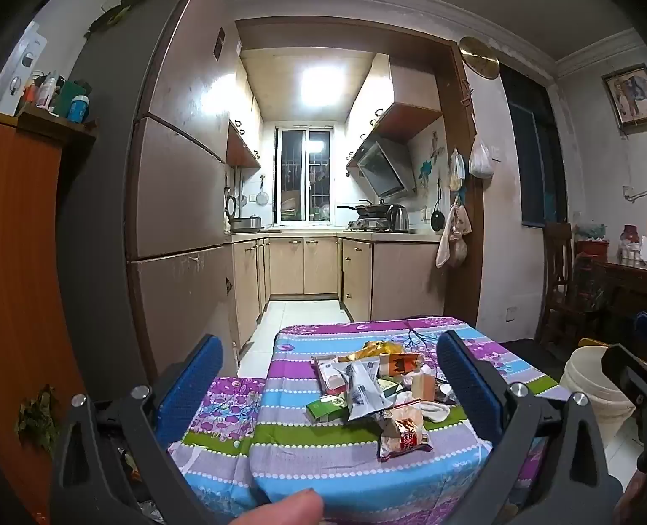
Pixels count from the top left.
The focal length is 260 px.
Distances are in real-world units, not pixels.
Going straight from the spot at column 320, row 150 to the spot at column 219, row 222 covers 276 centimetres.
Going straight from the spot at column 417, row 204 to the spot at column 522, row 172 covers 95 centimetres.
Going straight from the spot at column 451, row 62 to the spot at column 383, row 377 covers 180 centimetres.
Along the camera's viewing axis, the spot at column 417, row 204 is 203 centimetres out.
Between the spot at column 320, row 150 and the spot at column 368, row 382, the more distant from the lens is the spot at column 320, row 150.
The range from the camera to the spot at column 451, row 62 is 113 centimetres.
